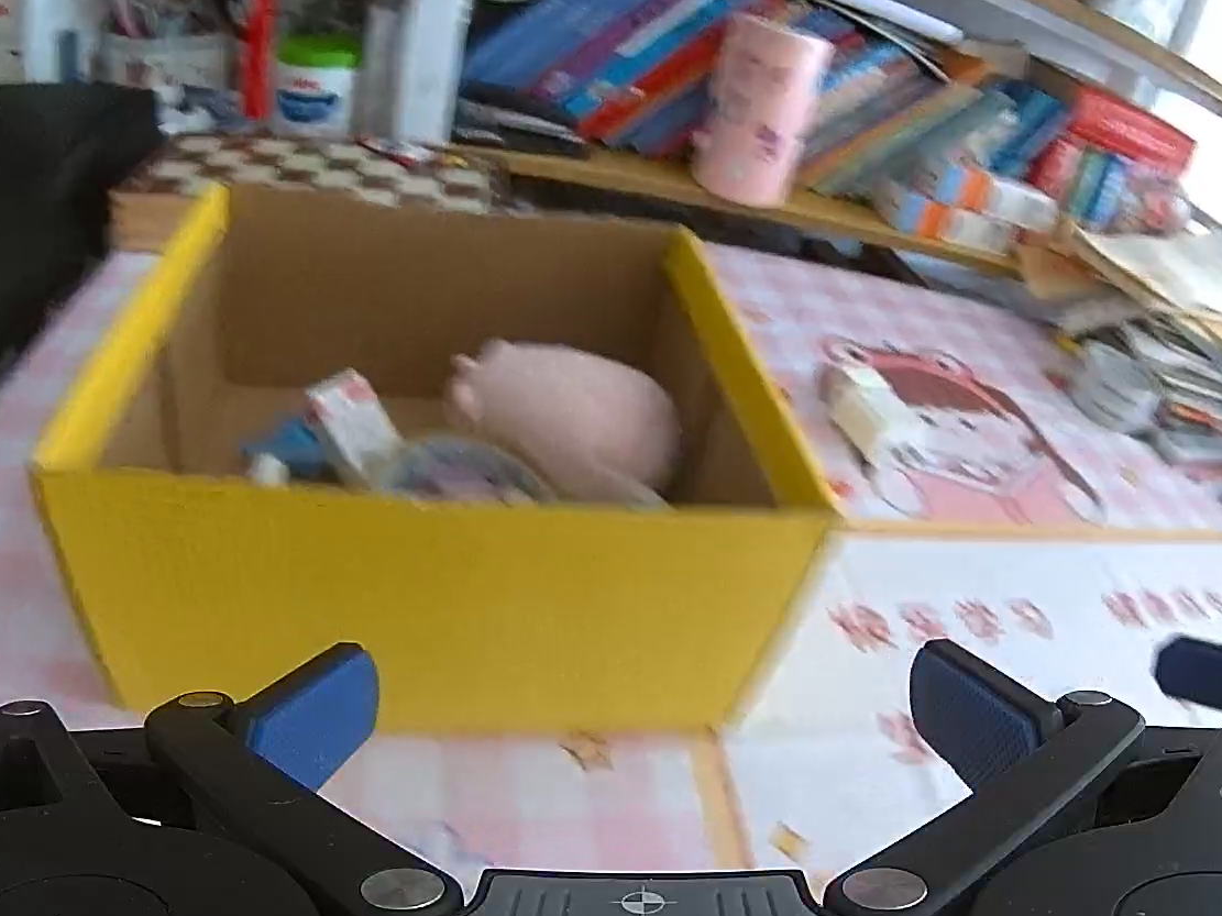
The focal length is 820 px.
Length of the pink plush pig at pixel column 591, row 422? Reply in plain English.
10.7 cm, roughly.

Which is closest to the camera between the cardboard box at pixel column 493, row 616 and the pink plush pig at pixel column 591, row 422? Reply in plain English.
Going with the cardboard box.

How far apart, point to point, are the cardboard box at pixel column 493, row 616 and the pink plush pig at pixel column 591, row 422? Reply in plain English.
Just about 12.0 cm.

